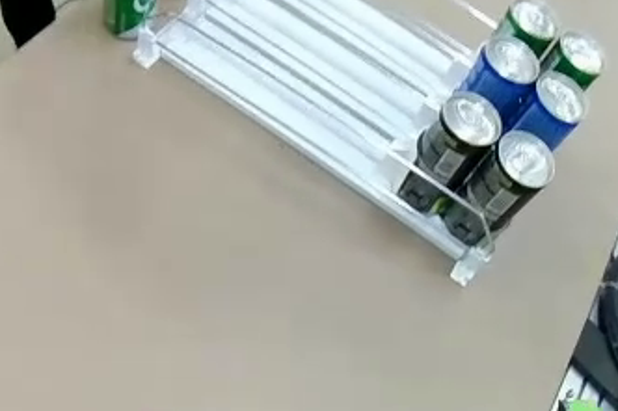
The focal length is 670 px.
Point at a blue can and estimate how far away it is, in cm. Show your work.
Location: (503, 75)
Edge pixels: (479, 59), (530, 93)
Size in the image = sqrt((530 - 479)^2 + (93 - 59)^2) = 61 px
Physical size: about 5.3 cm
Distance = focal length * physical size / size in the image = 670 * 5.3 / 61 = 58.2 cm
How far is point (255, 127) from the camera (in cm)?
61.4
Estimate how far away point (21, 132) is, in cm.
54.8
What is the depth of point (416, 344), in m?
0.563
